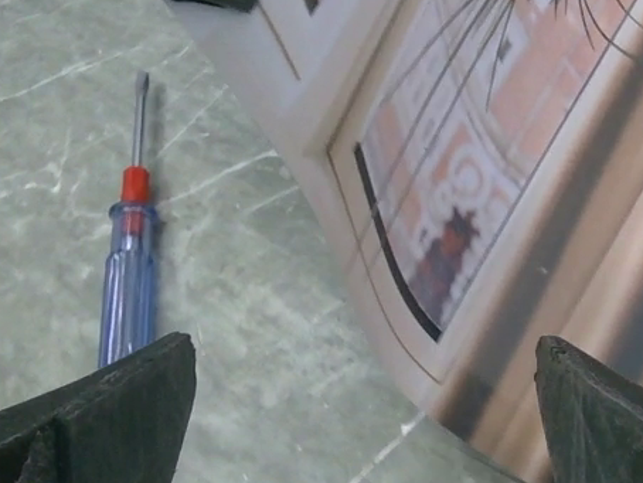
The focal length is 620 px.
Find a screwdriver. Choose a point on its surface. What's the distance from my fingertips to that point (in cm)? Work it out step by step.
Where the fingertips would meet: pixel (362, 351), depth ≈ 14.9 cm
Screwdriver: pixel (126, 308), depth ≈ 29.2 cm
Ahead = object depth − fingertip depth = 29.2 − 14.9 = 14.3 cm
Right of the fingertips ≈ -11.8 cm
Down from the fingertips ≈ -0.2 cm
Straight-line distance = √(ahead² + right² + down²) = √(14.3² + (-11.8)² + (-0.2)²) = 18.5 cm
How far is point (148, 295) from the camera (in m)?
0.303
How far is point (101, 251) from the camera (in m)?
0.330
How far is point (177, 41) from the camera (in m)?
0.388
